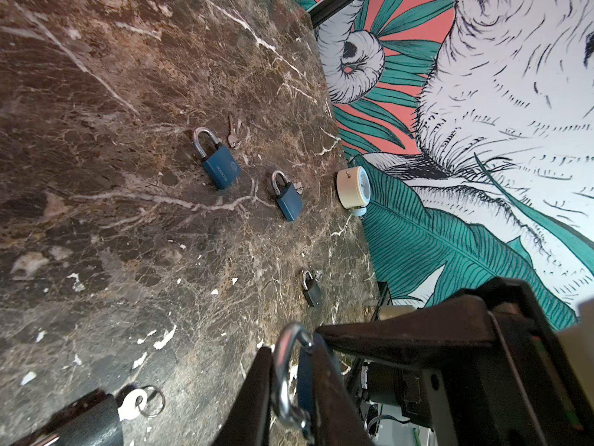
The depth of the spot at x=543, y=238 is 56 centimeters.
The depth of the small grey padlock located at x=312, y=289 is 39 centimeters.
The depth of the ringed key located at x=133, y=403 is 18 centimeters.
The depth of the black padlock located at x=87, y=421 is 15 centimeters.
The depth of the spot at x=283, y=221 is 37 centimeters.
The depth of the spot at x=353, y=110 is 69 centimeters.
